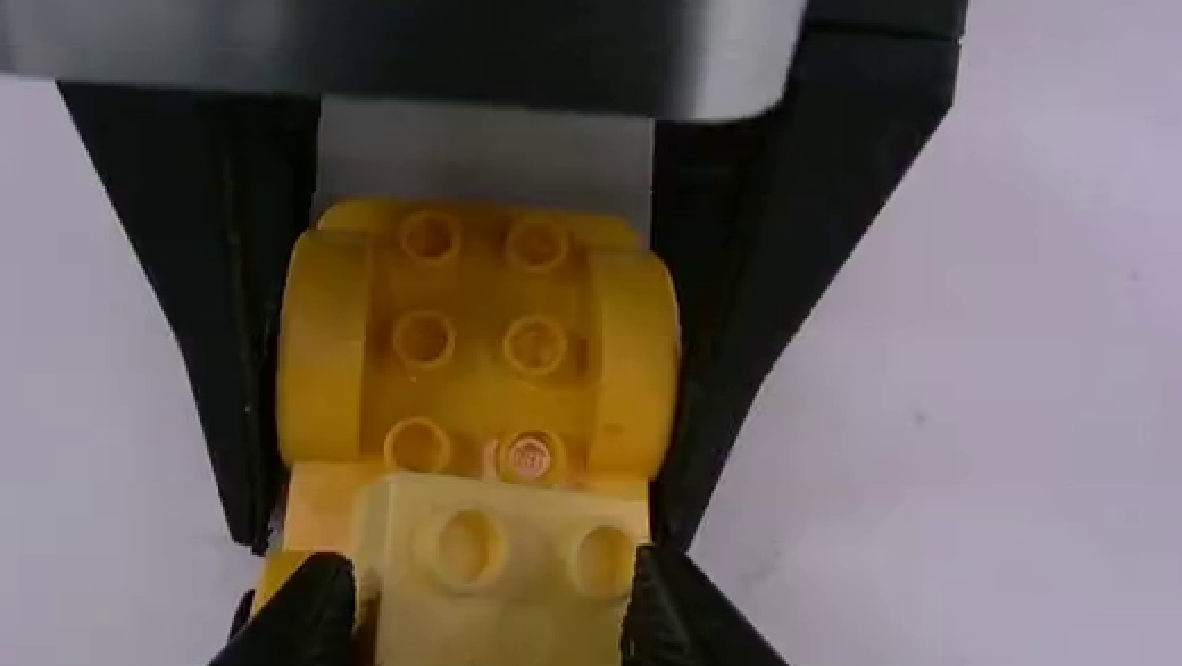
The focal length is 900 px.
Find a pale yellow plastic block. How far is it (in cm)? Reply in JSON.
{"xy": [498, 583], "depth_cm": 9.6}
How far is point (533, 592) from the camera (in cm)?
9.6
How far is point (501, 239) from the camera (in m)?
0.129
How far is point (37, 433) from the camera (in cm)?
14.2
